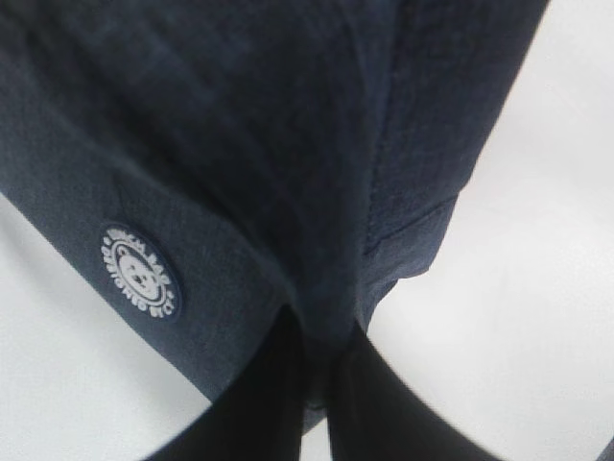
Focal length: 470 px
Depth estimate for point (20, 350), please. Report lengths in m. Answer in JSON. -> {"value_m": 0.241}
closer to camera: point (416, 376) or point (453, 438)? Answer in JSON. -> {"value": "point (453, 438)"}
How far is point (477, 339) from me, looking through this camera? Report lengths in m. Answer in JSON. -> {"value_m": 0.283}
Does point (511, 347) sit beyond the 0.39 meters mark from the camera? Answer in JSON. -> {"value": false}
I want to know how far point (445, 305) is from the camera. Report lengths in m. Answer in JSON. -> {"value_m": 0.286}
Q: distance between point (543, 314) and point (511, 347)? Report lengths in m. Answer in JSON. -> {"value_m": 0.031}
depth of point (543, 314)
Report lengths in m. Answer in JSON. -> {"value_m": 0.295}
